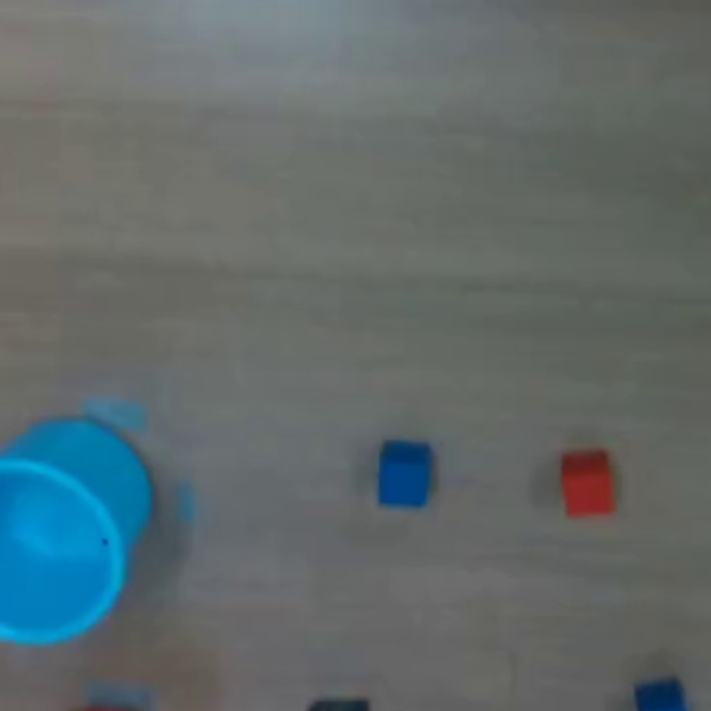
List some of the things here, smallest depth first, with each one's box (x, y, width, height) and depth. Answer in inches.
- red cube: [562, 450, 53, 67], 24.0 in
- blue cube: [377, 440, 57, 69], 24.1 in

